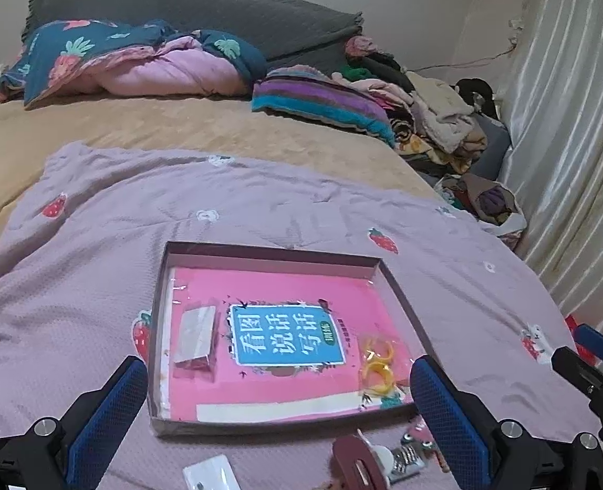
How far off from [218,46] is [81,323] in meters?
1.198

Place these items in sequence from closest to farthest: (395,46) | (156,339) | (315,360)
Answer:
(156,339), (315,360), (395,46)

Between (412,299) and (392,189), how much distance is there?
46.1 cm

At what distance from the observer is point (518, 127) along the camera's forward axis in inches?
63.10

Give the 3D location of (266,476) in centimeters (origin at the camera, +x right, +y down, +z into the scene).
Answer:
(-2.6, 19.1, 21.7)

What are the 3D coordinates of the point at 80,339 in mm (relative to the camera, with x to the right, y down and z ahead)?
(-220, 91, 258)

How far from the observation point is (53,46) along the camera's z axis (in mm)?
757

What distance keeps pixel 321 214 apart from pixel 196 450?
1.500 ft

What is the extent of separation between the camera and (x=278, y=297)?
15.66 inches

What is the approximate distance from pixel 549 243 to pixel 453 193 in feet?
2.008

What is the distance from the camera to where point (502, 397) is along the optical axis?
34.7cm

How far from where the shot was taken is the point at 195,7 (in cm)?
148.1

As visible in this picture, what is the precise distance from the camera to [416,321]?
0.385 m

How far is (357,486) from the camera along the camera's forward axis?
0.652 feet

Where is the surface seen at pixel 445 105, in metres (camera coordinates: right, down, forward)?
(0.868, -0.843, 1.683)

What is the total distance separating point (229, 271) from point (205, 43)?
1.133m

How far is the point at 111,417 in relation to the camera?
0.070 m

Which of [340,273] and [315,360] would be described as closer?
[315,360]

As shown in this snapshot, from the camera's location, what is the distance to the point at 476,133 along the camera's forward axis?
67.86 inches

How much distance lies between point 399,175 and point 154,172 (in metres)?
0.725

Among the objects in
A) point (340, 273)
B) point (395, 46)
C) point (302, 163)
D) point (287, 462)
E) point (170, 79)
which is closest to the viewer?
point (287, 462)

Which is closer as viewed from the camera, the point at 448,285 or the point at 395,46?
the point at 448,285

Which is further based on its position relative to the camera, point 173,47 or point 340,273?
point 173,47
